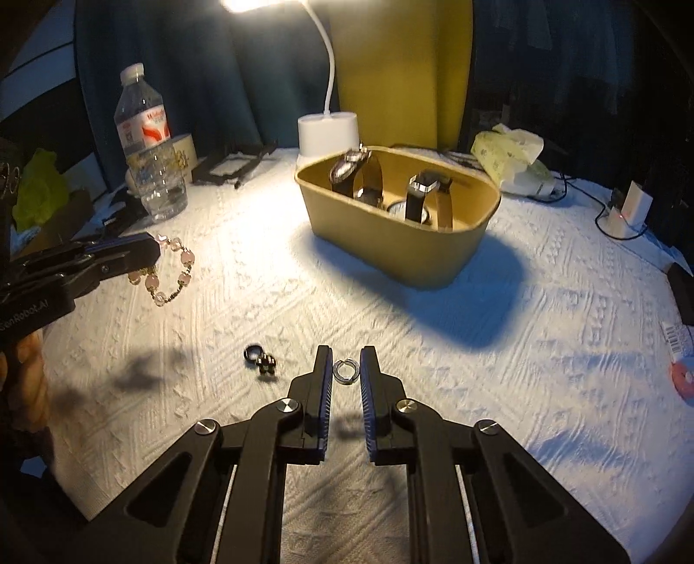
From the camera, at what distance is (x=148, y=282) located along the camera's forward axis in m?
0.133

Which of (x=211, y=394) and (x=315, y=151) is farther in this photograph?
(x=315, y=151)

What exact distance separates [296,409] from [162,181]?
13.21 inches

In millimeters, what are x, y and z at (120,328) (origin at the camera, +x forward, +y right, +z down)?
(171, -200, 37)

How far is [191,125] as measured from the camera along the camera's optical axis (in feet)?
1.390

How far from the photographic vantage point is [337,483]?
103mm

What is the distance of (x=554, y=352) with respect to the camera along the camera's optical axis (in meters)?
0.136

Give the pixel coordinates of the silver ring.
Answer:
[345,372]

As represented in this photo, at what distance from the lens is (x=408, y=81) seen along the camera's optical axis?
1.034 ft

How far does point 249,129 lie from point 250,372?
0.470 metres

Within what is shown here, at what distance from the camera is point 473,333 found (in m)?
0.157

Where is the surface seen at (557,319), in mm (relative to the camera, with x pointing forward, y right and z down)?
(154, 159, 24)

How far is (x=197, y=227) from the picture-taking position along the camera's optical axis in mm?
272

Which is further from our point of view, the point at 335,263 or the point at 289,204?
the point at 289,204

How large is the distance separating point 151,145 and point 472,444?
0.381m

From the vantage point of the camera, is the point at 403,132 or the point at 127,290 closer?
the point at 127,290

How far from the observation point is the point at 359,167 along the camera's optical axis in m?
0.200

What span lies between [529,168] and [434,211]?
160 millimetres
